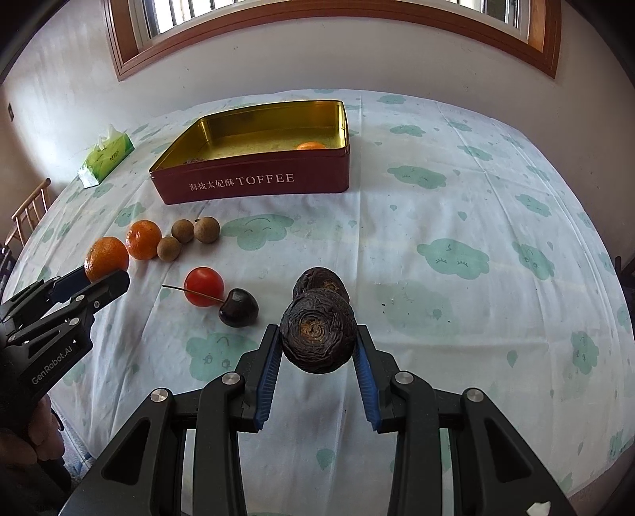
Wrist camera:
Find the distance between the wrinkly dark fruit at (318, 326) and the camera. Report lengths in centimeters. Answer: 10.3 cm.
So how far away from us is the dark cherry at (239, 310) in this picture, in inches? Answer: 6.1 in.
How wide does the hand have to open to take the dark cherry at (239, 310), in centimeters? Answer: 2.4 cm.
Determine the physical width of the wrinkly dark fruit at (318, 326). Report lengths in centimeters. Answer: 3.3 cm.
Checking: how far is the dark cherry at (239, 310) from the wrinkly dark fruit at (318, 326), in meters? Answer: 0.073 m.
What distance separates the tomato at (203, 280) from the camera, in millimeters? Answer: 162 mm.
